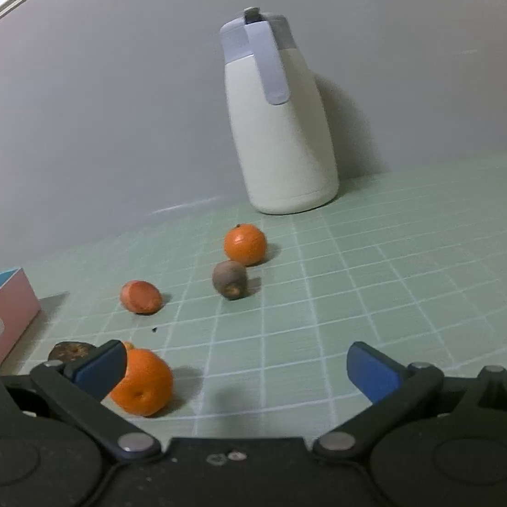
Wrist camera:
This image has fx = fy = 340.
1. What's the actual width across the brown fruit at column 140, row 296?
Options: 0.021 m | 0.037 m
0.037 m
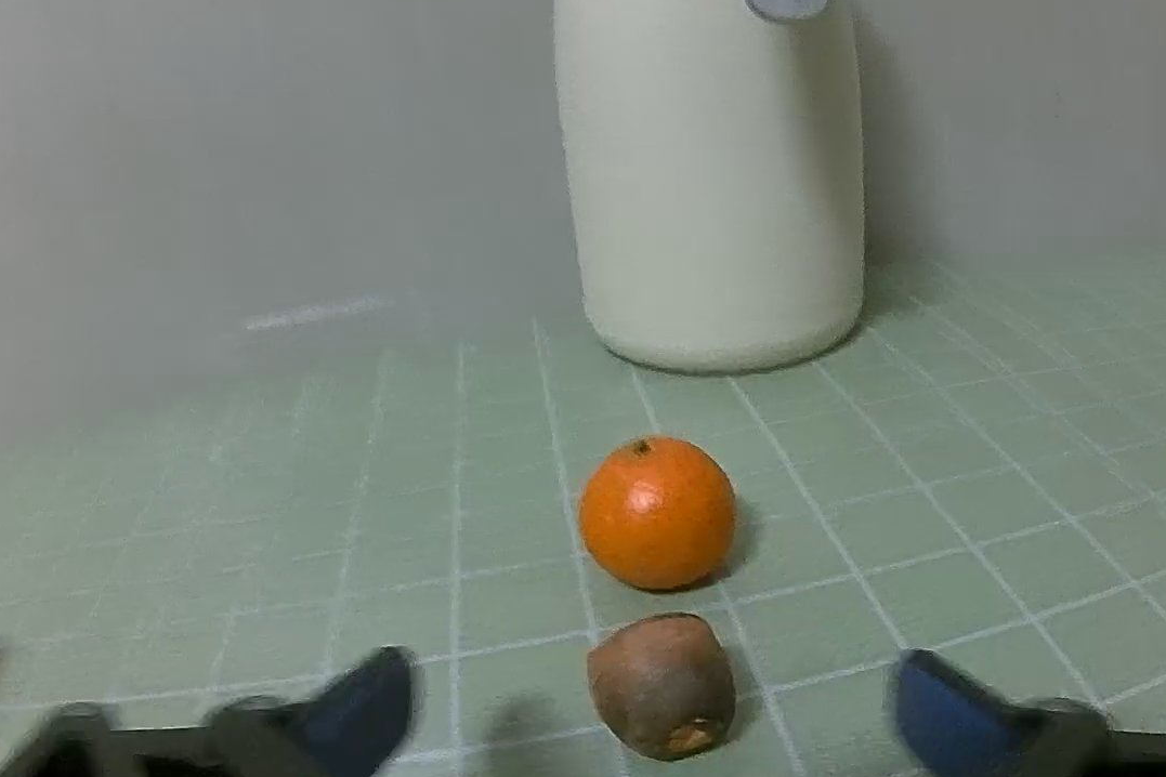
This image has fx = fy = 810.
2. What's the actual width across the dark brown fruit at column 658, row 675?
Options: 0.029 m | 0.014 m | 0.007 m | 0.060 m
0.029 m
